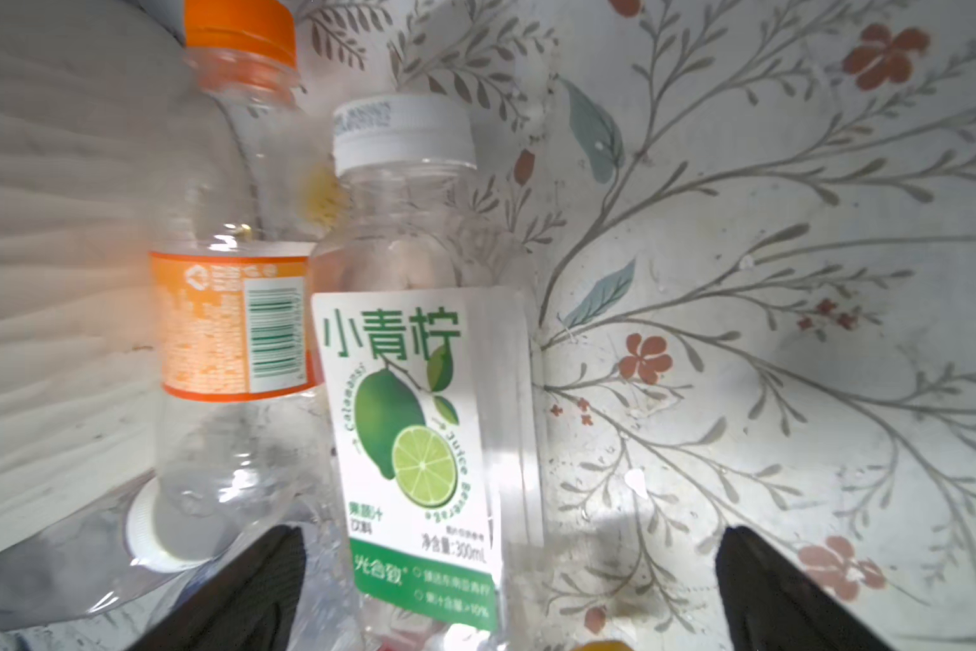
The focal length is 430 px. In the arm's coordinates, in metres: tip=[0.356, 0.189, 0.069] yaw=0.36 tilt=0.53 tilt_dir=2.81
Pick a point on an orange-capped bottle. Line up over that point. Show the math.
Orange-capped bottle: pixel (227, 317)
Where the gripper would land: (576, 440)
Offset right in the image ≈ -0.091 m
Offset up in the image ≈ 0.043 m
Image right, in the arm's axes = (cos(yaw), sin(yaw)) = (cos(0.36), sin(0.36)) = (0.936, 0.352)
Image up, in the arm's axes = (-sin(yaw), cos(yaw)) = (-0.352, 0.936)
Move = offset right * image right + offset up * image up = -0.091 * (0.936, 0.352) + 0.043 * (-0.352, 0.936) = (-0.100, 0.008) m
Goal = tip + move = (0.356, 0.189) + (-0.100, 0.008) = (0.256, 0.197) m
Length of the move = sqrt((-0.100)^2 + 0.008^2) = 0.100 m
Lined up before the move (within 0.02 m)? 0.100 >= 0.02, so no
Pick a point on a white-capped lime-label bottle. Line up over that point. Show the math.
White-capped lime-label bottle: pixel (419, 409)
Where the gripper would land: (576, 440)
Offset right in the image ≈ -0.034 m
Offset up in the image ≈ 0.019 m
Image right, in the arm's axes = (cos(yaw), sin(yaw)) = (cos(0.36), sin(0.36)) = (0.936, 0.352)
Image up, in the arm's axes = (-sin(yaw), cos(yaw)) = (-0.352, 0.936)
Move = offset right * image right + offset up * image up = -0.034 * (0.936, 0.352) + 0.019 * (-0.352, 0.936) = (-0.039, 0.006) m
Goal = tip + move = (0.356, 0.189) + (-0.039, 0.006) = (0.317, 0.195) m
Length of the move = sqrt((-0.039)^2 + 0.006^2) = 0.039 m
Lined up before the move (within 0.02 m)? 0.039 >= 0.02, so no
